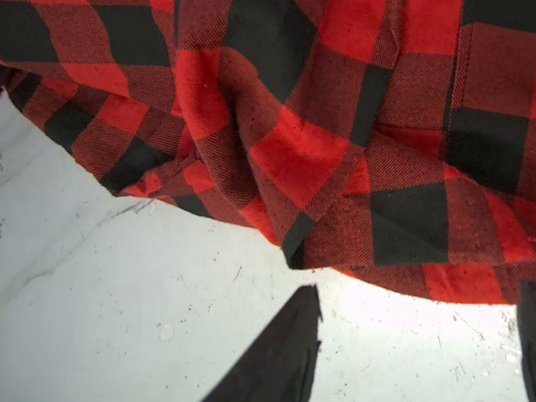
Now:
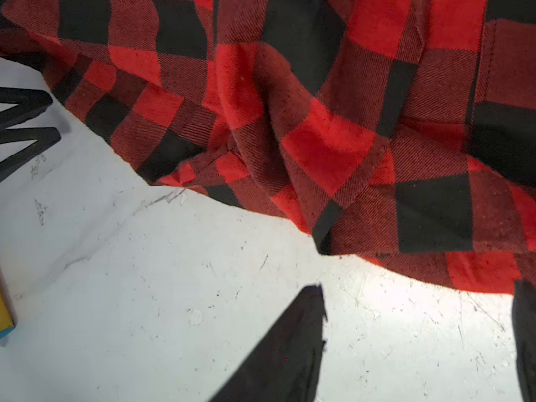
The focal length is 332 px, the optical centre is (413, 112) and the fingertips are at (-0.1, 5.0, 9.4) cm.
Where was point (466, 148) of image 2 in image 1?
[443, 155]
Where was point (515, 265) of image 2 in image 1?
[493, 275]
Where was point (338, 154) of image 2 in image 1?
[310, 163]
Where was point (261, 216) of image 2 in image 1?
[233, 227]
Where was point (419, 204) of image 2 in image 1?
[395, 214]
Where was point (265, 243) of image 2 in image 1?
[239, 254]
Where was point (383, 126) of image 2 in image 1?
[357, 134]
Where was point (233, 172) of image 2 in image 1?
[202, 182]
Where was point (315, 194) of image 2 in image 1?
[285, 206]
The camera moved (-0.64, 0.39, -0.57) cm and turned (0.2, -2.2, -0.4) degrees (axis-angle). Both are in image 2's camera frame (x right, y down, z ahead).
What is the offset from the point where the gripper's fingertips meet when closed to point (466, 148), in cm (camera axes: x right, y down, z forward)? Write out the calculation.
Match in image 1: (443, 155)
Lens distortion: small
Corrected for the turn = (443, 155) rotated by (-0.2, 2.2, 0.4) degrees = (456, 157)
Shift in x = 456 - 466 = -10 px
Pixels from centre = 456 - 413 = 43 px
Depth = (focal length × move right - pixels from centre × move ahead) / shift = (332 × (-0.64) - 43 × (-0.57)) / (-10) = (-212.48 - (-24.51)) / (-10) = -187.97 / (-10) = 18.8 cm
Right of the camera = (x - centre x) × depth / focal length = (466 - 413) × 18.8 / 332 = 3.0 cm
Down from the camera = (y - centre y) × depth / focal length = (148 - 112) × 18.8 / 332 = 2.0 cm
From the fingertips = (right, down, depth) - fingertips = (3.0, 2.0, 18.8) - (-0.1, 5.0, 9.4) = (3.1, -3.0, 9.4) cm
Between the fingers? no
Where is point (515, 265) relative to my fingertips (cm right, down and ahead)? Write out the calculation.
Match in image 1: (493, 275)
Lens distortion: small
Corrected for the turn = (493, 275) rotated by (-0.2, 2.2, 0.4) degrees = (506, 279)
Shift in y = 279 - 265 = 14 px
Pixels from centre = 279 - 112 = 167 px
Depth = (focal length × move down - pixels from centre × move ahead) / shift = (332 × 0.39 - 167 × (-0.57)) / 14 = (129.48 - (-95.19)) / 14 = 224.67 / 14 = 16.0 cm
Right of the camera ≈ 4.9 cm
Down from the camera ≈ 6.9 cm
From the fingertips = (right, down, depth) - fingertips = (4.9, 6.9, 16.0) - (-0.1, 5.0, 9.4) = (5.0, 1.9, 6.6) cm
Between the fingers? no
